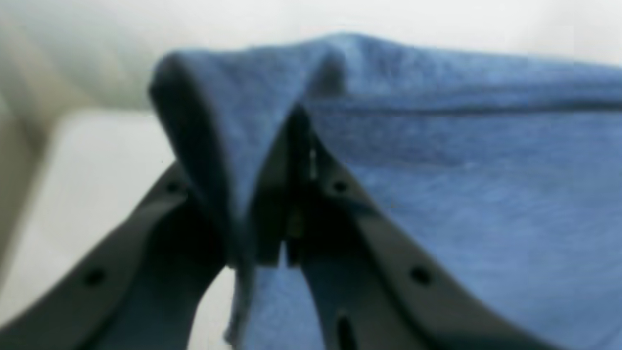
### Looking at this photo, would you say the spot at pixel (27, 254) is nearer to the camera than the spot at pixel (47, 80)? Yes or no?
Yes.

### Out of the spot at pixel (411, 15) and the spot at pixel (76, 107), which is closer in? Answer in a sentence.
The closer one is the spot at pixel (411, 15).

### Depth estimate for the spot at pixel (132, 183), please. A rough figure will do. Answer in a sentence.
I'd estimate 543 millimeters.

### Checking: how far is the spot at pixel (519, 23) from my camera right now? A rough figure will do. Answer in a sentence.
It's 576 millimeters away.

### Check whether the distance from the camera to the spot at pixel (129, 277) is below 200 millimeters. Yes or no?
Yes.

